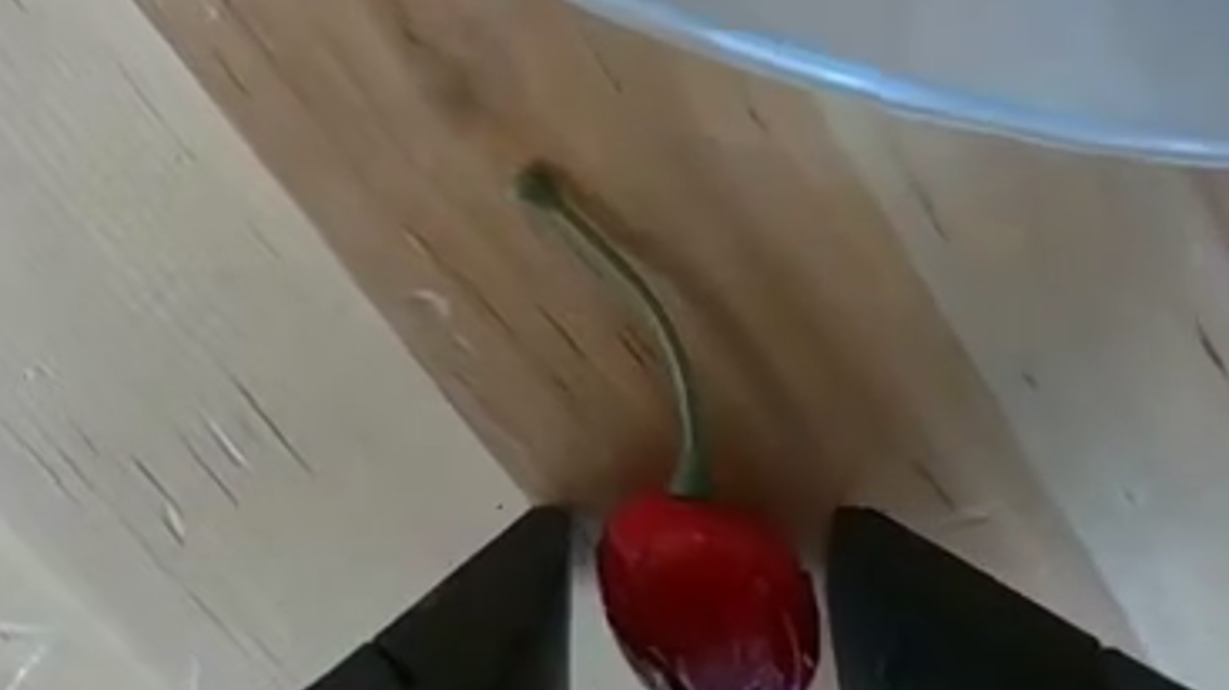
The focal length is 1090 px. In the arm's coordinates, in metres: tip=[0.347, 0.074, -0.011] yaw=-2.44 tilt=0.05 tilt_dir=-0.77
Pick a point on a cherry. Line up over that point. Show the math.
Cherry: pixel (708, 611)
Where the gripper would land: (721, 564)
Gap right in the picture ≈ -0.002 m
Gap up in the picture ≈ -0.001 m
Picture right, in the arm's axes = (cos(yaw), sin(yaw)) = (cos(-2.44), sin(-2.44)) = (-0.764, -0.645)
Picture up, in the arm's axes = (-sin(yaw), cos(yaw)) = (0.645, -0.764)
Move = gap right * picture right + gap up * picture up = -0.002 * (-0.764, -0.645) + (-0.001) * (0.645, -0.764) = (0.001, 0.002) m
Target = tip + move = (0.347, 0.074) + (0.001, 0.002) = (0.348, 0.076) m
Distance to move = sqrt(0.001^2 + 0.002^2) = 0.002 m
Lined up to begin with (within 0.02 m)? 0.002 < 0.02, so yes
